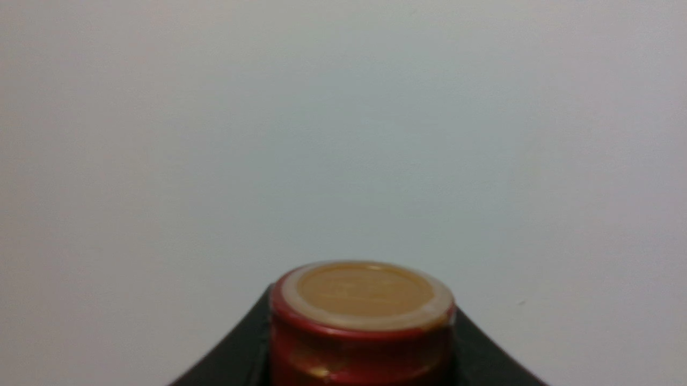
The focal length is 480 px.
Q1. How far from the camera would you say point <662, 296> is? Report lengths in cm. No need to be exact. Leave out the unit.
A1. 31

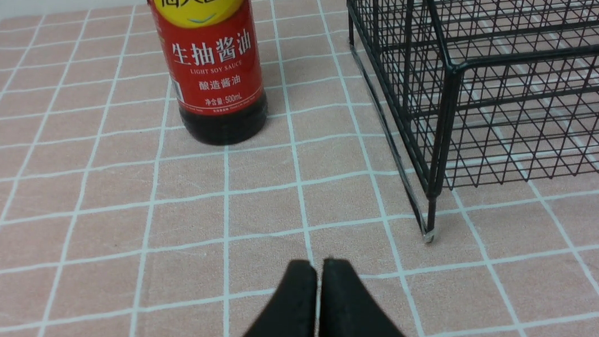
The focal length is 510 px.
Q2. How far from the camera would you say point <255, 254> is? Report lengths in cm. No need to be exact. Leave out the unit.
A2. 31

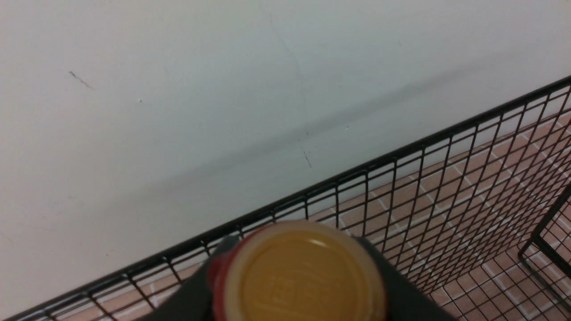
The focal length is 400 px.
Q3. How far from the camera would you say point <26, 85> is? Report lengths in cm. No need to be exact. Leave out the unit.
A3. 19

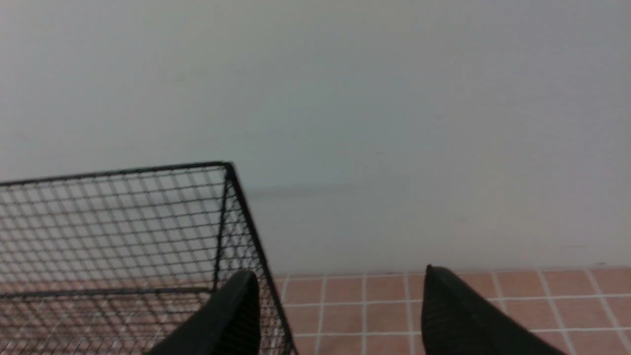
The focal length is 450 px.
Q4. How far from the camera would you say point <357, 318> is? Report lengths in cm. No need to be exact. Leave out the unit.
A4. 50

